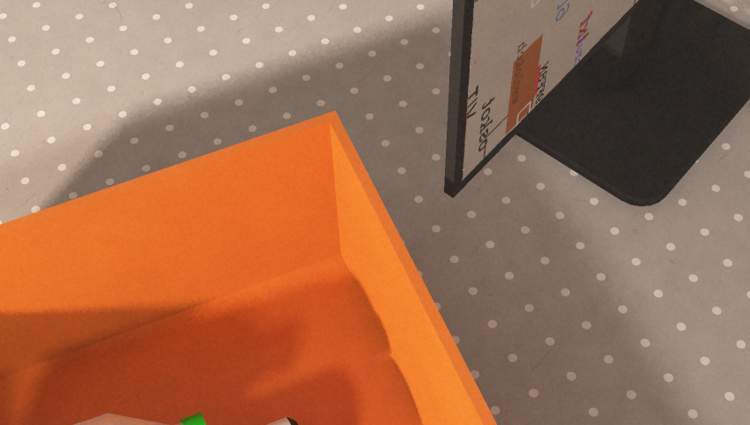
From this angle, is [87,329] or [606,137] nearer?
[87,329]

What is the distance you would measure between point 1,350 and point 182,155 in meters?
0.23

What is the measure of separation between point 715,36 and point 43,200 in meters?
0.59

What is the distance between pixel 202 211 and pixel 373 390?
183 mm

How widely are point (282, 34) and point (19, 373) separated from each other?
1.248 feet

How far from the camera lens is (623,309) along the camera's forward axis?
0.89m

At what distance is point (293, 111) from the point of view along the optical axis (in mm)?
1008

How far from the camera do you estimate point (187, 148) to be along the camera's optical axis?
0.99 metres

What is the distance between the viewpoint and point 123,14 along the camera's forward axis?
3.527ft

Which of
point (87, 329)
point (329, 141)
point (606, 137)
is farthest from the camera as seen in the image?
point (606, 137)

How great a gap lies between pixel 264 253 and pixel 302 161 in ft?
0.34

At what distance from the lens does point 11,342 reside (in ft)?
2.75

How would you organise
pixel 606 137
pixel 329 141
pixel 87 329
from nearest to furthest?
1. pixel 329 141
2. pixel 87 329
3. pixel 606 137

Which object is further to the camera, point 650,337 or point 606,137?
point 606,137

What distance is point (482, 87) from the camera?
0.73 m

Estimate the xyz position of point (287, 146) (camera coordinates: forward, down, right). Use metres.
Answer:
(0.788, -0.044, -0.058)

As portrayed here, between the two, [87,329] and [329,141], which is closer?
[329,141]

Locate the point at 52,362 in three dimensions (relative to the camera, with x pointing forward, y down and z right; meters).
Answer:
(0.876, 0.112, -0.240)

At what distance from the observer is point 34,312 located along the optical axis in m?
0.82

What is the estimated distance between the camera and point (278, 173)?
2.648 feet

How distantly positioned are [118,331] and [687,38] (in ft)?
1.79

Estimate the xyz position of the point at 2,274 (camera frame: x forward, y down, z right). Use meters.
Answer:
(0.773, 0.040, -0.245)

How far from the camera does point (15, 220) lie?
2.446ft
